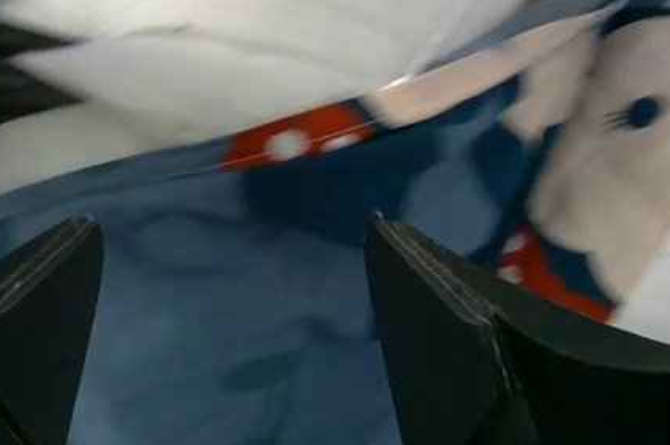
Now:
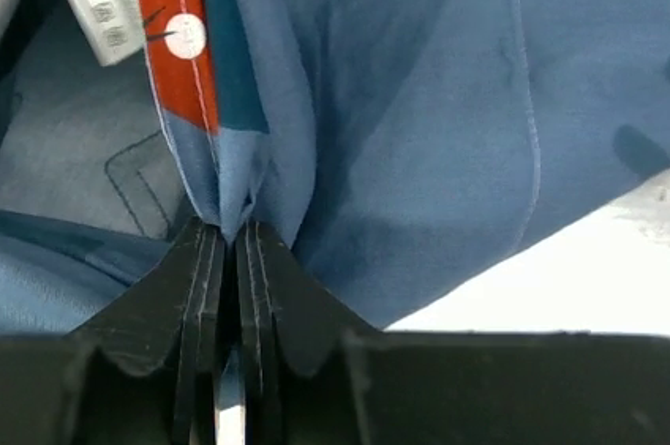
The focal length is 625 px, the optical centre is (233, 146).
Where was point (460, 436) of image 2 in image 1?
on the gripper
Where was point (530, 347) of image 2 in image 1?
on the gripper
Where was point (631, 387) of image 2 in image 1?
on the gripper
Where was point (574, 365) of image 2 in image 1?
on the gripper
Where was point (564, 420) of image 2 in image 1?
on the gripper
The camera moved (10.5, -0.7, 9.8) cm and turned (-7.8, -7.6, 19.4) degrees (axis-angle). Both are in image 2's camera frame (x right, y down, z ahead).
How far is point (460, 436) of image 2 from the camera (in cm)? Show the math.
In image 1: it moves with the camera, so can't triangulate
Depth ≈ 3.1 cm
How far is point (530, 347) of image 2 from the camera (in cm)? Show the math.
In image 1: it moves with the camera, so can't triangulate
Depth ≈ 3.3 cm
